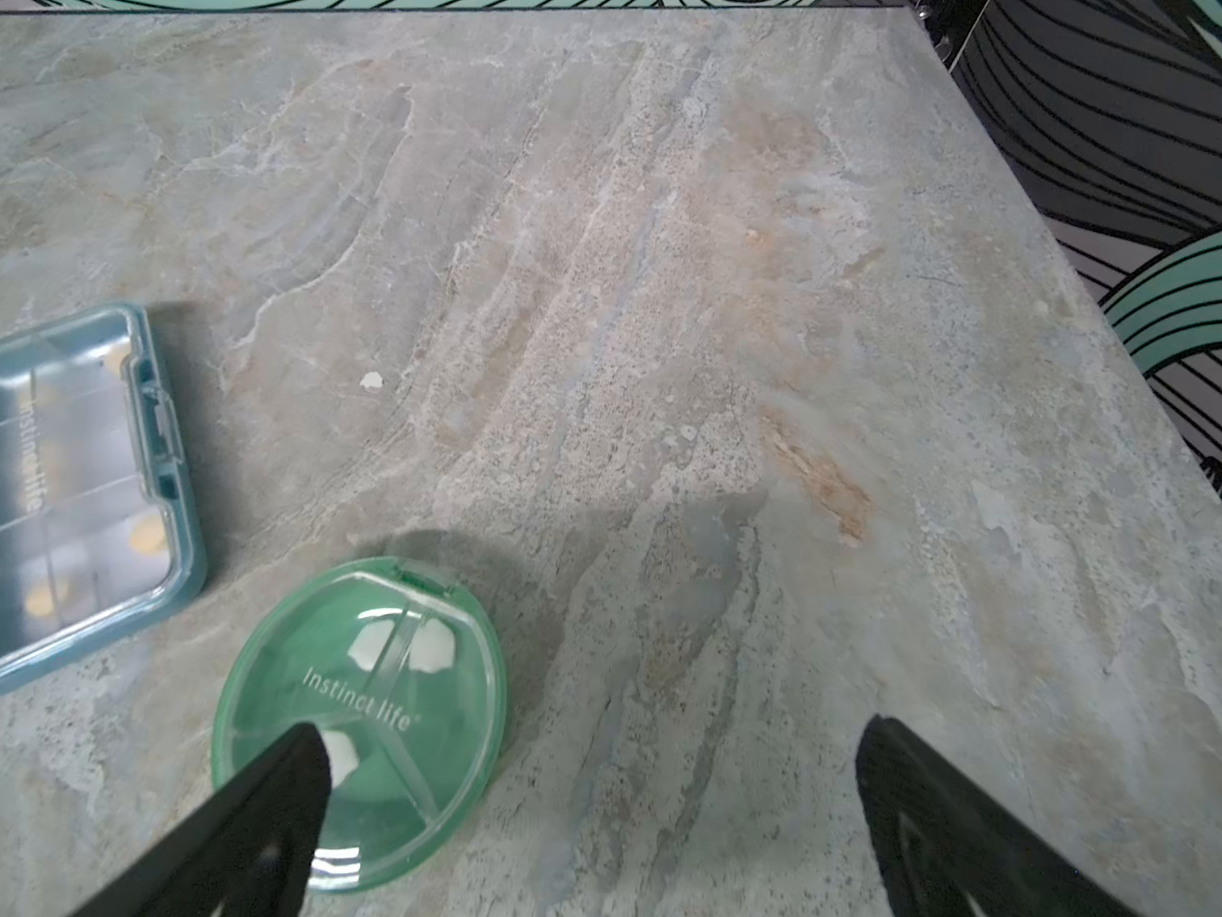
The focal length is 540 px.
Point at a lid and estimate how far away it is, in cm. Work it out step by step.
Pixel: (375, 657)
Endpoints: (271, 613), (463, 817)
Size in the image = √((463 − 271)² + (817 − 613)²) = 280 px
Real size ≈ 7.5 cm
Depth = focal length × real size / size in the image = 540 × 7.5 / 280 = 14.5 cm
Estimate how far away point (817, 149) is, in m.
0.299
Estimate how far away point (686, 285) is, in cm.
24.7
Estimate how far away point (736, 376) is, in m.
0.226
